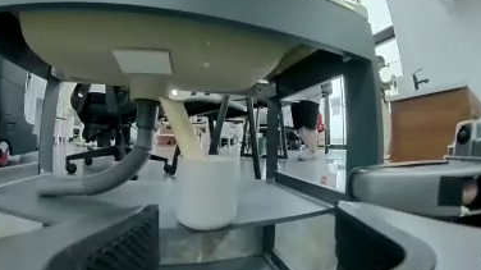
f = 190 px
How much jaw opening does the cup at (x=206, y=181) require? Use mm.
=> 79
What's the distance to the curved grey tube at (x=87, y=186) from the camera position? Use mm.
=> 261
